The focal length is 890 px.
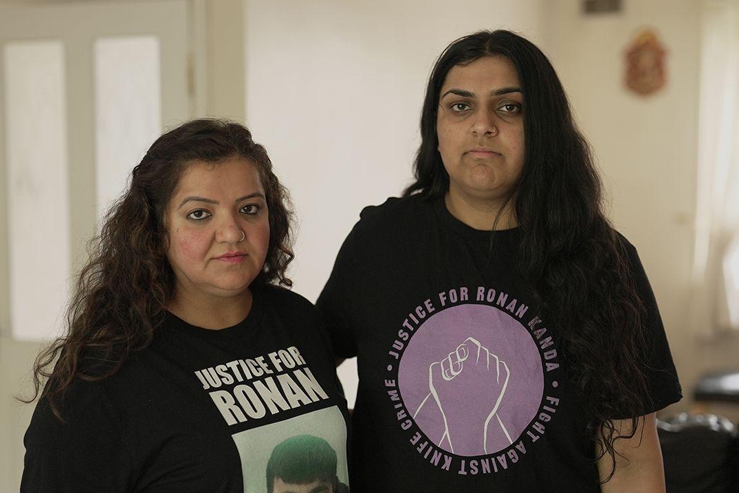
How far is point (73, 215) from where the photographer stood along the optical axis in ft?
11.1

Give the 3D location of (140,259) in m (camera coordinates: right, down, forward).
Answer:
(-0.37, 0.02, 1.43)

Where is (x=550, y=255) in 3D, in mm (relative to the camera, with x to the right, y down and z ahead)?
(310, 15, 1542)

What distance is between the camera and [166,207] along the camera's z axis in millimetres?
1437

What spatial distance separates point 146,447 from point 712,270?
5.51 meters

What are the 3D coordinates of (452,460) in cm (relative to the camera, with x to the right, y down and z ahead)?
(14, 37, 153)

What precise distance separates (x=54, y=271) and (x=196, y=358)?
2.23 metres

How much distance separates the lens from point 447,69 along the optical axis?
1617mm

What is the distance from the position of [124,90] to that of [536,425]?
233 centimetres

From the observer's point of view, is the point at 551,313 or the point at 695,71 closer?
the point at 551,313

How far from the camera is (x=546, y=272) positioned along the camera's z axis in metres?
1.55

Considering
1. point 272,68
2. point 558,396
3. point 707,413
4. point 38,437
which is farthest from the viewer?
point 707,413

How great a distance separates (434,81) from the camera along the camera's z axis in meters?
1.65

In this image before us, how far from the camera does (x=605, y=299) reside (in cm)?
151

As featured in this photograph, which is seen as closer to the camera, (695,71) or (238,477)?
(238,477)

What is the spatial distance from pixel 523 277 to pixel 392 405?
322 millimetres

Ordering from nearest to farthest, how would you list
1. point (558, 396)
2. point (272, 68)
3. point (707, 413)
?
point (558, 396)
point (272, 68)
point (707, 413)

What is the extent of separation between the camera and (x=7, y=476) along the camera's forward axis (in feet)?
11.2

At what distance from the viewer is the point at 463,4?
5120 millimetres

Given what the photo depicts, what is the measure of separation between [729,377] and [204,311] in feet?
15.9

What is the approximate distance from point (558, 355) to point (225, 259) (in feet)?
1.95

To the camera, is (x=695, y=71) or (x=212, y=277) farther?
(x=695, y=71)

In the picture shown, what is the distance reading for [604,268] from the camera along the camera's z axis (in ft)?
5.03
